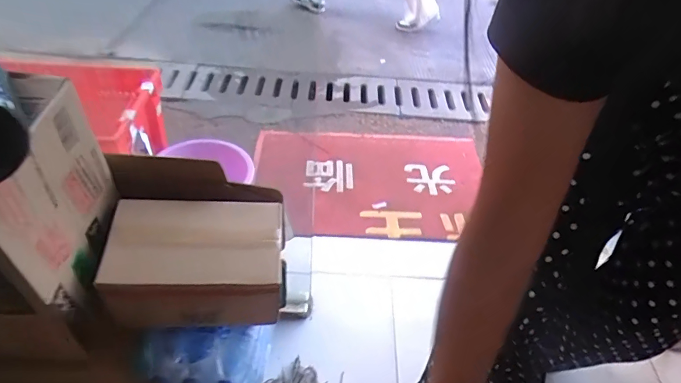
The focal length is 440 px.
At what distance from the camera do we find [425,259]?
1.21m

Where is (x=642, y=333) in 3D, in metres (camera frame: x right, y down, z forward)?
(0.398, 0.187, 0.572)

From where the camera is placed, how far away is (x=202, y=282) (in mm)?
644

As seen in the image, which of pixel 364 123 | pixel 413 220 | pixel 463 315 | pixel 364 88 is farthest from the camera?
pixel 364 88

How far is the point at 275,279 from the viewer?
0.67 meters

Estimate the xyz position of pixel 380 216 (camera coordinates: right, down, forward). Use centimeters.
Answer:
(14.4, 8.8, 154.4)

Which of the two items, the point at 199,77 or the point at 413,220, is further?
the point at 199,77

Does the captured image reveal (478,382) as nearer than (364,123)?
Yes

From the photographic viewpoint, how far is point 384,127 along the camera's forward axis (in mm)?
2100

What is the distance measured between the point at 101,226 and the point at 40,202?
6.20 inches

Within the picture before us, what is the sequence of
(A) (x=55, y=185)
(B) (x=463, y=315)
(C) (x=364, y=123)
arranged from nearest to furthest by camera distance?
1. (B) (x=463, y=315)
2. (A) (x=55, y=185)
3. (C) (x=364, y=123)

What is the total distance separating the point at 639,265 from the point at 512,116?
1.292 feet

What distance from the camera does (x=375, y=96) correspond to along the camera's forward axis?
2303 millimetres

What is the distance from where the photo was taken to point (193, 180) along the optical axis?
736mm

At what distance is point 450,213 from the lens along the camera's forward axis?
5.283 ft

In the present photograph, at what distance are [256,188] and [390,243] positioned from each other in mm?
636

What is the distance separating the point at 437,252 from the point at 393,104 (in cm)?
117.9

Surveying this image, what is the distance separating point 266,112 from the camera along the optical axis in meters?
2.19

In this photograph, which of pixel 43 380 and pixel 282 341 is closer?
pixel 43 380

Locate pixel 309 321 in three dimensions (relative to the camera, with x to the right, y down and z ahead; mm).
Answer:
(-75, 319, 1068)

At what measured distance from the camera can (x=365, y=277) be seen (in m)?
1.17

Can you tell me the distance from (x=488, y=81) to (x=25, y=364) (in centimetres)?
240.5

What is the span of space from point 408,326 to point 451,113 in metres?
1.38
